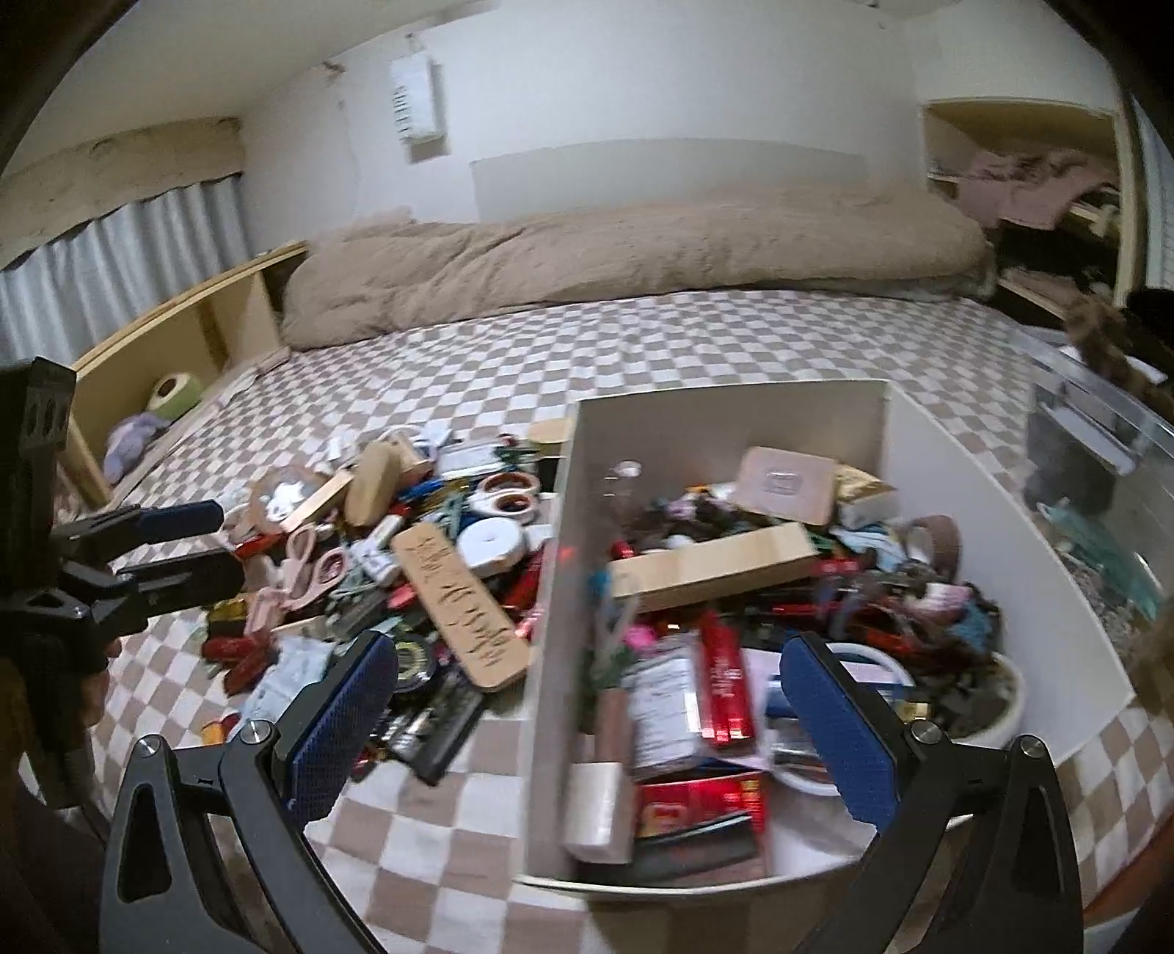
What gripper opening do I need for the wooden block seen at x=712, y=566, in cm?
3.5 cm
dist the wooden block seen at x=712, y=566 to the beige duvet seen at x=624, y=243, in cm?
87.8 cm
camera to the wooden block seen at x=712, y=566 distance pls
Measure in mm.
255 mm
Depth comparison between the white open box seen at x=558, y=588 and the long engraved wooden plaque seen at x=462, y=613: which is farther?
The long engraved wooden plaque
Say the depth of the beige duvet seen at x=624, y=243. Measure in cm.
88.2 cm
